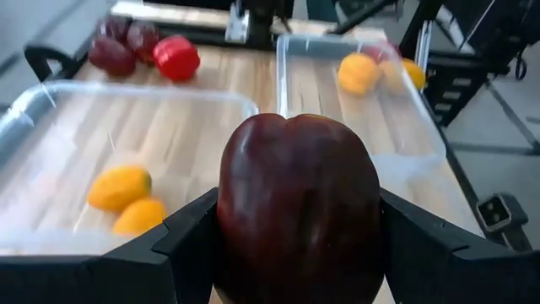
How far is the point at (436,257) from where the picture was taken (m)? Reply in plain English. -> From the lens, the point at (436,257) is about 0.065 meters away.
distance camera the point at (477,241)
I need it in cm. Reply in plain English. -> The z-distance from the camera to the point at (477,241) is 6.4 centimeters.
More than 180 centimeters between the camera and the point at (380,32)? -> No
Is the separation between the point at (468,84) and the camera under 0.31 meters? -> No
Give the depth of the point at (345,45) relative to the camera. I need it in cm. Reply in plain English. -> The camera sees the point at (345,45) at a depth of 45.4 centimeters.
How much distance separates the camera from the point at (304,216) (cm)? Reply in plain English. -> The range from the camera to the point at (304,216) is 7.8 centimeters.
